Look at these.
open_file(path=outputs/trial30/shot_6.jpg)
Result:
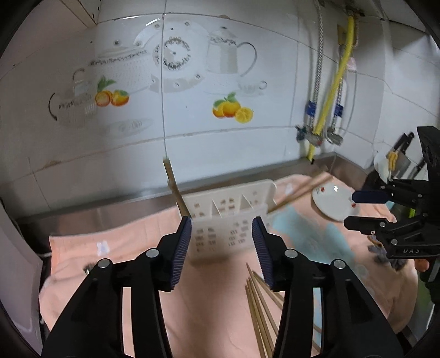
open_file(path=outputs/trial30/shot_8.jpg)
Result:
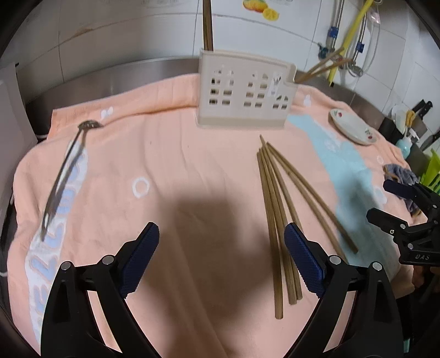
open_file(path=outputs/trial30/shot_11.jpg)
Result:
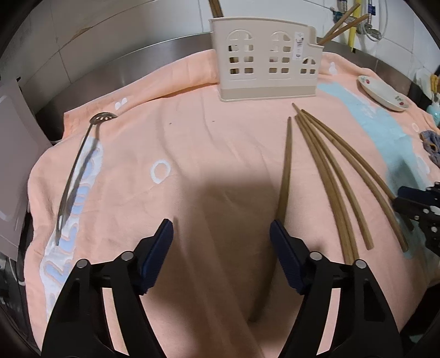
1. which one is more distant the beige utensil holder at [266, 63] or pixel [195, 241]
beige utensil holder at [266, 63]
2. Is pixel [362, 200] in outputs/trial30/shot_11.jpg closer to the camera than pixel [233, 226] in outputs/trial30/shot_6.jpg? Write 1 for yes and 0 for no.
1
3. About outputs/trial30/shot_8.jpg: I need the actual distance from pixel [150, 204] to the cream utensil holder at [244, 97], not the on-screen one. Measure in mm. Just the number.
228
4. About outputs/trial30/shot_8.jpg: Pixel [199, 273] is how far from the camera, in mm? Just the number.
145
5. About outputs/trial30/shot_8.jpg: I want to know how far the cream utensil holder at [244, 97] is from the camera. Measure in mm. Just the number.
270
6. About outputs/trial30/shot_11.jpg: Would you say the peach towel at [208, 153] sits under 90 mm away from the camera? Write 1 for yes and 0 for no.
0
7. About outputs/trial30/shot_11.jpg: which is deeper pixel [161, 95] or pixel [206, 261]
pixel [161, 95]
